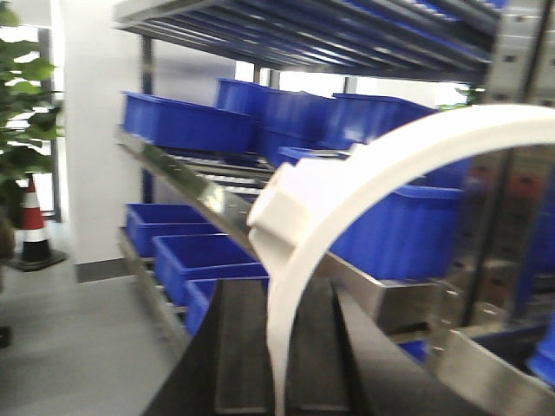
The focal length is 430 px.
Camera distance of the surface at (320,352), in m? roughly 0.09 m
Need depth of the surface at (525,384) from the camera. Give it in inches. roughly 19 in
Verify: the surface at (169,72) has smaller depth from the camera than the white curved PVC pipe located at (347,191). no
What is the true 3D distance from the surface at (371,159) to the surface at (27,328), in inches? roughly 98 in
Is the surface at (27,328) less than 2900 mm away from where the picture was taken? yes
